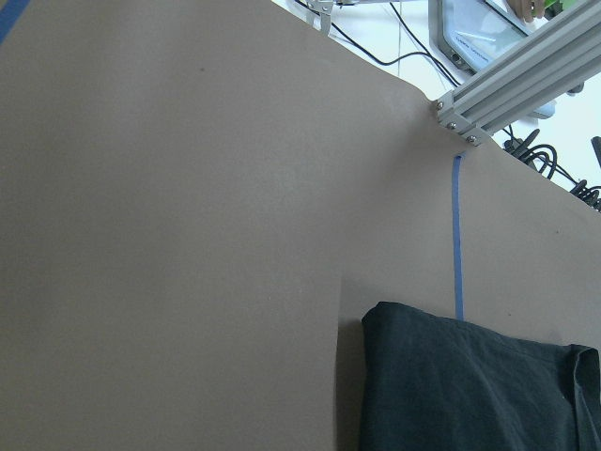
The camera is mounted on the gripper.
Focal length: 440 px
[INFO] sensor-to-point (193, 393) distance: 25 cm
[INFO] nearer to lens (point (366, 72) / point (158, 306)): point (158, 306)
[INFO] more distant: point (42, 19) or point (452, 323): point (452, 323)
[INFO] sensor-to-point (49, 103) distance: 26 cm
[INFO] camera-to-point (223, 277) distance: 29 cm
[INFO] range point (223, 277) to point (49, 103): 15 cm
